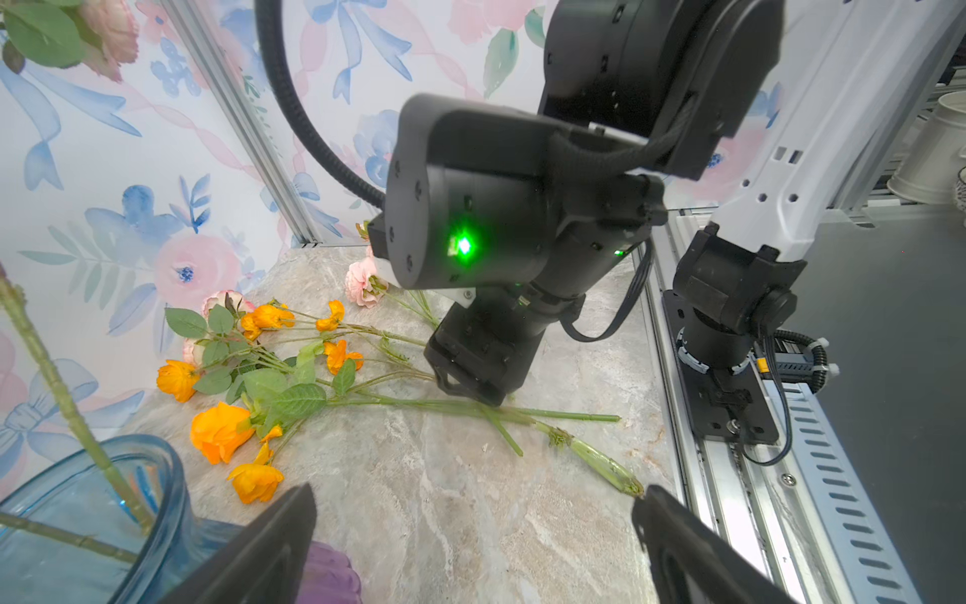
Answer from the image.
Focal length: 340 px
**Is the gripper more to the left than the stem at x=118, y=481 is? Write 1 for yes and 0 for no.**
0

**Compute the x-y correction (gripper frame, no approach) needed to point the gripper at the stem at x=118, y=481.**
left 17.6 cm, down 5.9 cm

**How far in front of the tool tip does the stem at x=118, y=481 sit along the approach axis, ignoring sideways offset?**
5.5 cm

